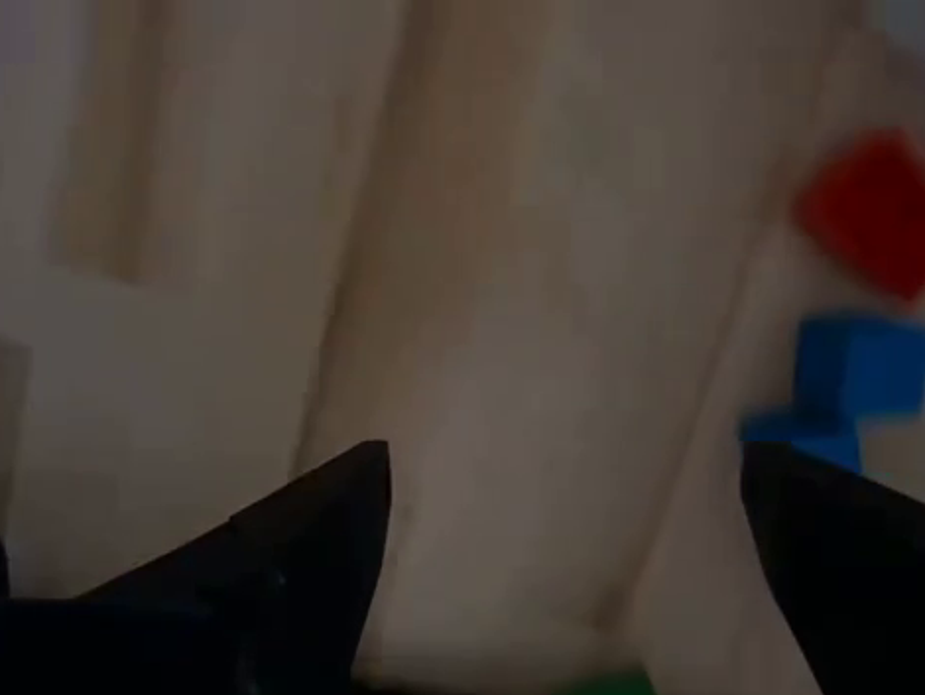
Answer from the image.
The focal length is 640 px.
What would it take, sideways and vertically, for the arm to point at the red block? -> right: 4.3 in, up: 1.2 in
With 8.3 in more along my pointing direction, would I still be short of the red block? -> no
